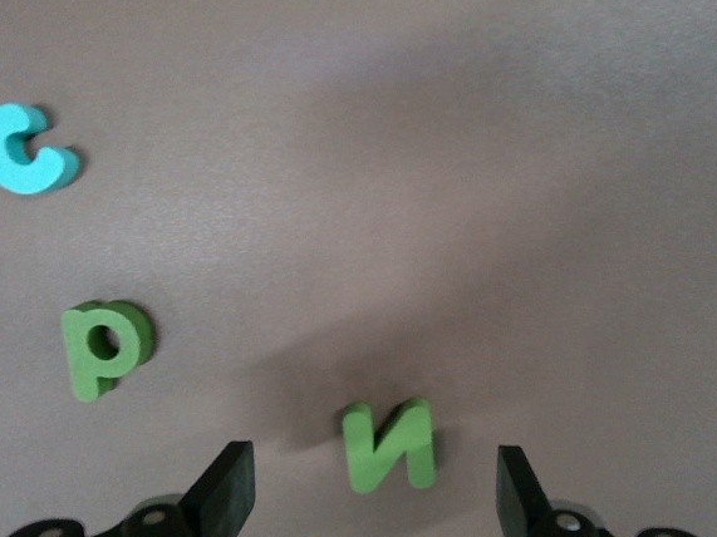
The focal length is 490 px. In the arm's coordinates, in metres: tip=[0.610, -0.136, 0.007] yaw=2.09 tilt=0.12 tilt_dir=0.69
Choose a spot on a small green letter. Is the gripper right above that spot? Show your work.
Small green letter: pixel (98, 363)
Where the gripper would land: (375, 463)
Offset right in the image ≈ -0.091 m
Offset up in the image ≈ 0.040 m
Image right, in the arm's axes = (cos(yaw), sin(yaw)) = (cos(2.09), sin(2.09)) = (-0.496, 0.868)
Image up, in the arm's axes = (-sin(yaw), cos(yaw)) = (-0.868, -0.496)
Move = offset right * image right + offset up * image up = -0.091 * (-0.496, 0.868) + 0.040 * (-0.868, -0.496) = (0.010, -0.099) m
Target = tip + move = (0.610, -0.136) + (0.010, -0.099) = (0.620, -0.235) m
Distance to move = sqrt(0.010^2 + (-0.099)^2) = 0.100 m
Lined up (within 0.02 m)? 0.100 >= 0.02, so no
